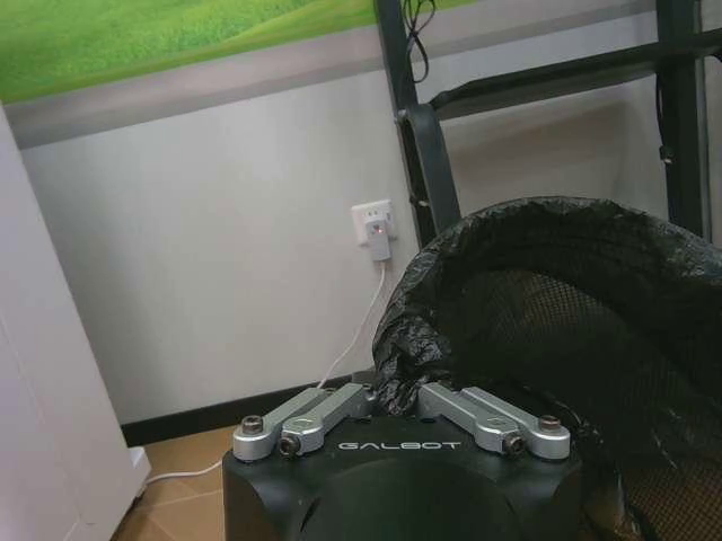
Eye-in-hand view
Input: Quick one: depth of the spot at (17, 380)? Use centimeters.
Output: 54.3
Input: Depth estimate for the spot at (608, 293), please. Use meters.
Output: 0.250
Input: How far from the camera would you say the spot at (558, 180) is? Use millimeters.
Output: 950
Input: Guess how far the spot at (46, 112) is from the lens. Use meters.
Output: 0.861
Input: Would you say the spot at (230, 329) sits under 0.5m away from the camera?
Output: No.
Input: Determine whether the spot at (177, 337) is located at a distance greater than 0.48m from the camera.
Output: Yes.
